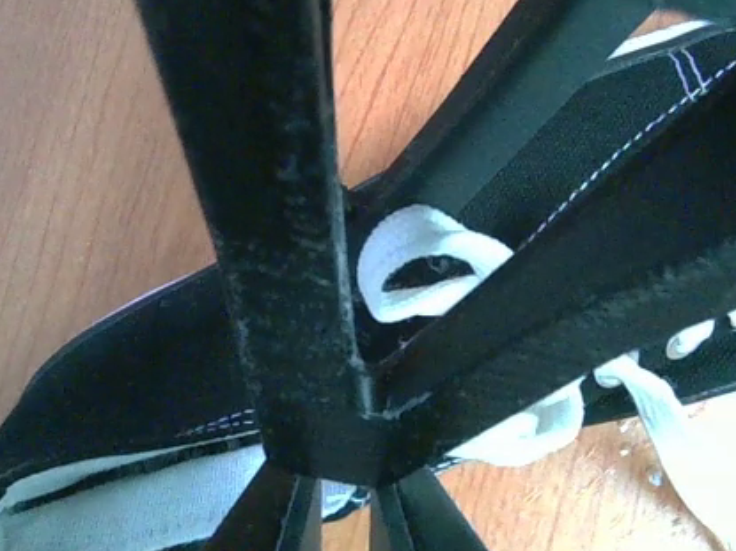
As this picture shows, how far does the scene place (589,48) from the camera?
9.0cm

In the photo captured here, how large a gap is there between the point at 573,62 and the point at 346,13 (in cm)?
12.4

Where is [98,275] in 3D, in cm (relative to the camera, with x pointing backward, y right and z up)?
(-19.2, -7.6, 0.0)

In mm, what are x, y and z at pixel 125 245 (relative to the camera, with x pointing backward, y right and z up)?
(-193, -69, 9)

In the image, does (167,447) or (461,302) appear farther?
(167,447)

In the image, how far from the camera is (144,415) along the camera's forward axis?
0.15 m

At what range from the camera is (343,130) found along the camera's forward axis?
196mm

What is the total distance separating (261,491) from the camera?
7.8cm

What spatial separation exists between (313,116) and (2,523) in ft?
0.36

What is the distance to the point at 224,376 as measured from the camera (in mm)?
155

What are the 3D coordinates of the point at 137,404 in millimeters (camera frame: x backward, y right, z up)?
(-151, -50, -28)

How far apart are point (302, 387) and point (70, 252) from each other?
0.15 meters

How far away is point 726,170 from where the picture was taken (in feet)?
0.17

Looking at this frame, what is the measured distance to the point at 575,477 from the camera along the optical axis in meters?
0.18

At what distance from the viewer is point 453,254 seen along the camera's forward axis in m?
0.10

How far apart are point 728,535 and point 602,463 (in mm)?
35

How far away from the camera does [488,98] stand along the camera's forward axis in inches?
3.70

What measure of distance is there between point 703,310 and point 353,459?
1.52 inches

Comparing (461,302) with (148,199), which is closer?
(461,302)

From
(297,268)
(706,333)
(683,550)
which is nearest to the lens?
(297,268)

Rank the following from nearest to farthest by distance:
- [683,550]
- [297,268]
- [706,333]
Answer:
[297,268], [706,333], [683,550]

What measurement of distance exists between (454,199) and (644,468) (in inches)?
4.55

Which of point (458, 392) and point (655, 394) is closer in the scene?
point (458, 392)
